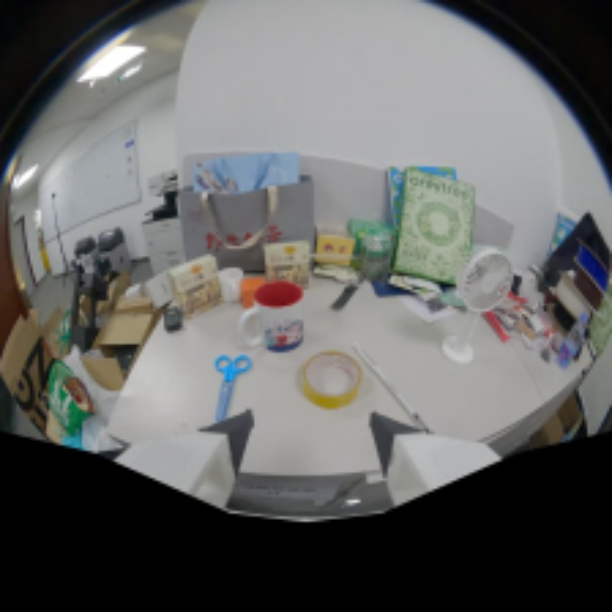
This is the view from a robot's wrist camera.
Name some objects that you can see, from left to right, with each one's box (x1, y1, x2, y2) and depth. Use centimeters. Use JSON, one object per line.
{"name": "cardboard box", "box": [93, 311, 161, 377], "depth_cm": 120.7}
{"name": "beige small box", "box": [167, 254, 221, 320], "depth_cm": 45.4}
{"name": "gray tote bag", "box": [178, 175, 314, 273], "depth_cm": 49.5}
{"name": "blue scissors", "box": [216, 355, 251, 421], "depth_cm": 36.3}
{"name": "white paper cup", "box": [219, 268, 243, 303], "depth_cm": 50.0}
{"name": "red and white mug", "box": [238, 281, 303, 352], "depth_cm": 43.0}
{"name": "orange box", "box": [240, 276, 265, 309], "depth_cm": 48.6}
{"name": "beige small box", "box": [265, 240, 311, 290], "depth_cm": 51.3}
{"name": "yellow tape roll", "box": [303, 350, 363, 410], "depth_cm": 35.7}
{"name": "yellow box", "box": [317, 235, 355, 265], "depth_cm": 59.1}
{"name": "white desk fan", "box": [443, 249, 514, 363], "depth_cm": 28.4}

